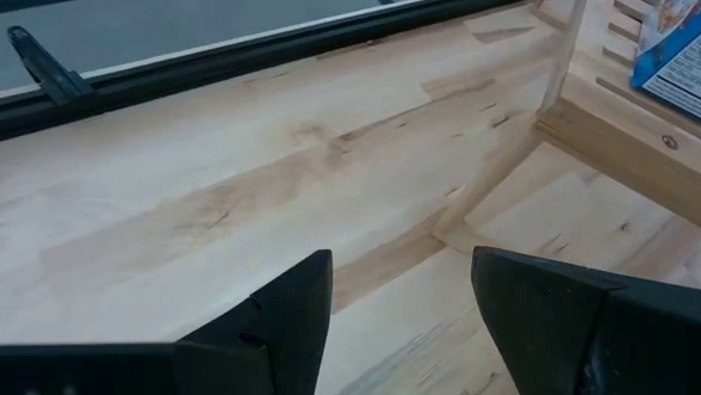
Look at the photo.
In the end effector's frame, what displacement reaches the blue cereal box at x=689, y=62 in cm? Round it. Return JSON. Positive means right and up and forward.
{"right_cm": 13, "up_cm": 5, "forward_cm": 9}
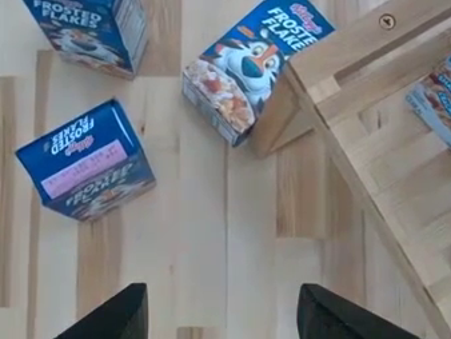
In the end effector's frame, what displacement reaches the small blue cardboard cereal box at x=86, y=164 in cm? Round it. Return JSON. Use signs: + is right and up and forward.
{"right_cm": -7, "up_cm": 0, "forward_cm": 16}
